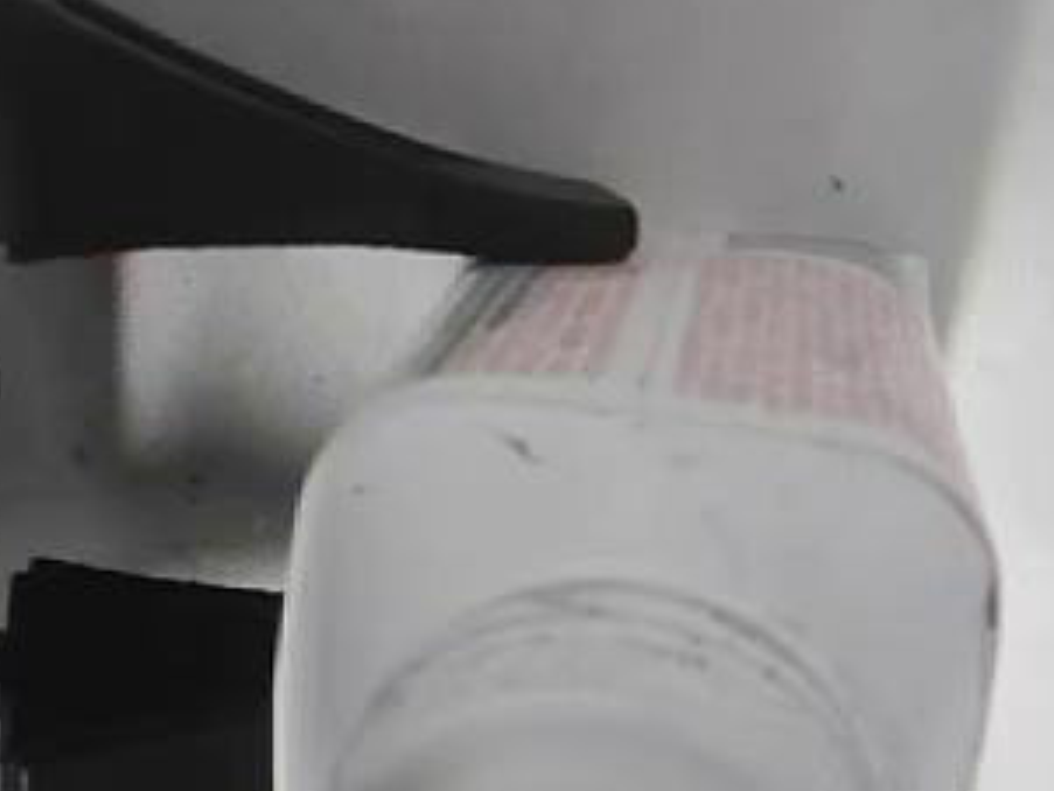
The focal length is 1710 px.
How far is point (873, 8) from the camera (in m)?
0.20
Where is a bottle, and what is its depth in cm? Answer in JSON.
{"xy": [639, 617], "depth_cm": 11.7}
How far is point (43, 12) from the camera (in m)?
0.16
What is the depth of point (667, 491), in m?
0.13
